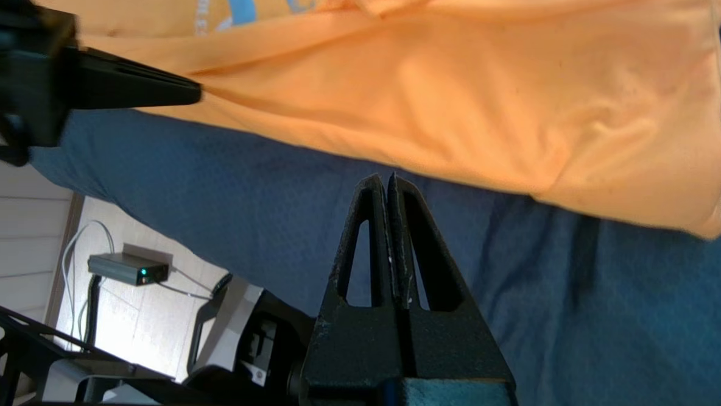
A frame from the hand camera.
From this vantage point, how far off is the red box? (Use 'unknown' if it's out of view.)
unknown
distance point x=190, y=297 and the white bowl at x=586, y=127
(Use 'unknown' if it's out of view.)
unknown
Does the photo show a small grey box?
yes
